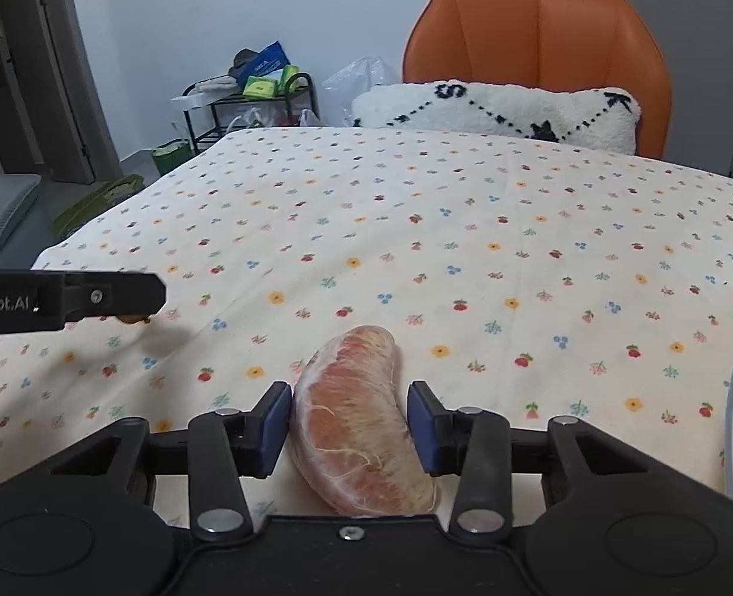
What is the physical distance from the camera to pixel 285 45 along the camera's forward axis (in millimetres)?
1756

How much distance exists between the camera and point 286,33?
1713 mm

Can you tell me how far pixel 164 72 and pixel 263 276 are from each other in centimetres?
242.6

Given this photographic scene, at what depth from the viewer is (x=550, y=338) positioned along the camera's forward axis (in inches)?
7.48

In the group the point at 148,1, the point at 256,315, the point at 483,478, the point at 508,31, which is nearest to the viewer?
the point at 483,478

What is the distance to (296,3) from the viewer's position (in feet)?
5.251

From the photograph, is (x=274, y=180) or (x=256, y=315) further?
(x=274, y=180)

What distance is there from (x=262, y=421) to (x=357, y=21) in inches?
74.32

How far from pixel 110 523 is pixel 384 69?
1715 millimetres

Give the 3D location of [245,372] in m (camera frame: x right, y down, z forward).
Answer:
(-0.054, 0.034, 0.192)

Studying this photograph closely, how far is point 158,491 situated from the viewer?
13.4 centimetres

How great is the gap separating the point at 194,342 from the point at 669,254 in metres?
0.280

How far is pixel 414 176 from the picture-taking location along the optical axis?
33.2 centimetres

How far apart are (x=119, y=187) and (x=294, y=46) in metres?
1.348

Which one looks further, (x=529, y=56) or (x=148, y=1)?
(x=148, y=1)

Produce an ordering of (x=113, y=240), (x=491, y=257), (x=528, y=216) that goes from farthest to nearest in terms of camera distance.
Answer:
(x=113, y=240) > (x=528, y=216) > (x=491, y=257)

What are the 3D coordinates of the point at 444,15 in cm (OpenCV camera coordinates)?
(14.1, -49.5, 66.0)

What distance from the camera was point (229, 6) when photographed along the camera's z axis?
5.555 feet

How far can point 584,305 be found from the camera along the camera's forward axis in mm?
204

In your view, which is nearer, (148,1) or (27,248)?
(27,248)

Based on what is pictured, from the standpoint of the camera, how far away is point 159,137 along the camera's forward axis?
2359 mm

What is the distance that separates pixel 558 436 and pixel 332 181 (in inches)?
11.29

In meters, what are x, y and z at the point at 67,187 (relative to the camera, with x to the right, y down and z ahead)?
(-2.043, -0.751, 2.468)
